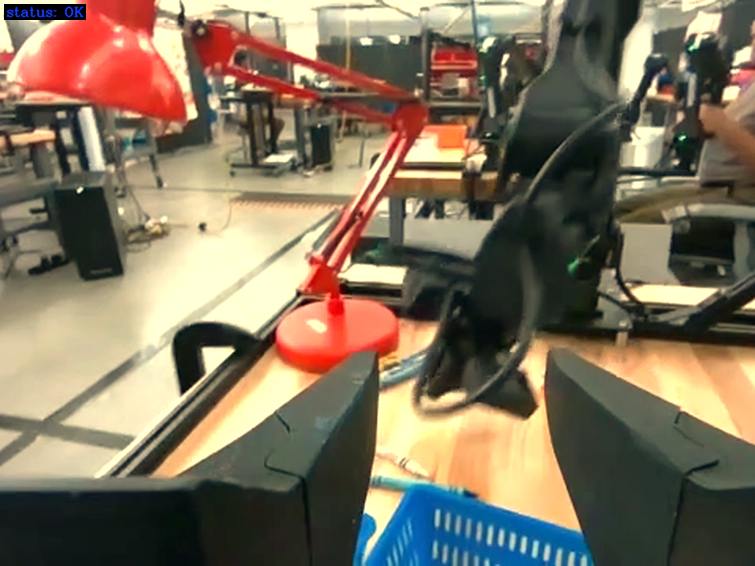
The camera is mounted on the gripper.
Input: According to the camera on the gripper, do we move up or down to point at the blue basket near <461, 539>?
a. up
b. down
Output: b.
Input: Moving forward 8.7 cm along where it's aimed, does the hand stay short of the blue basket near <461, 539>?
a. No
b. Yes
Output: b.
